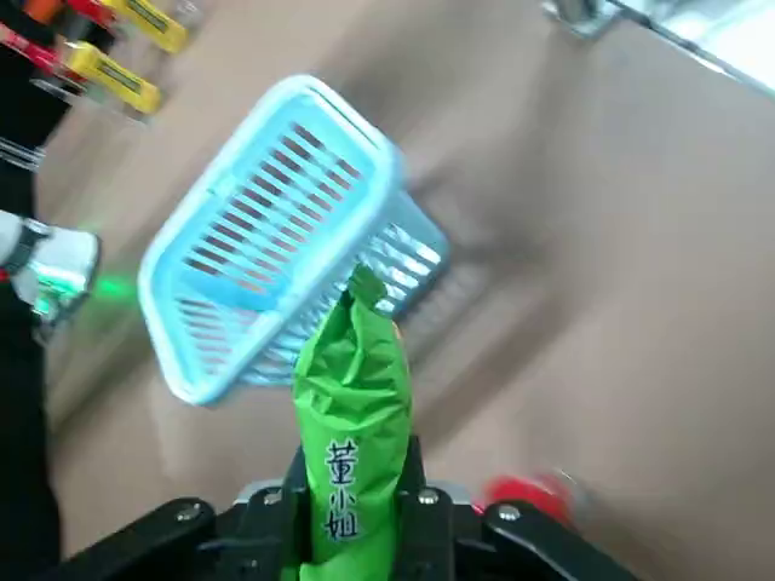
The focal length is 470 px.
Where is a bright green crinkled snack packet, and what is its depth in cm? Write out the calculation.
Location: (351, 386)
Endpoints: (299, 423), (409, 423)
Apparent size = 409 − 299 = 110 px
True size ≈ 2.9 cm
Distance from the camera = focal length × true size ÷ apparent size = 470 × 2.9 ÷ 110 = 12.4 cm
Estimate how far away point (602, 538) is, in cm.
38.5
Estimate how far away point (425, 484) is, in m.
0.115
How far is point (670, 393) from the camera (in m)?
0.386
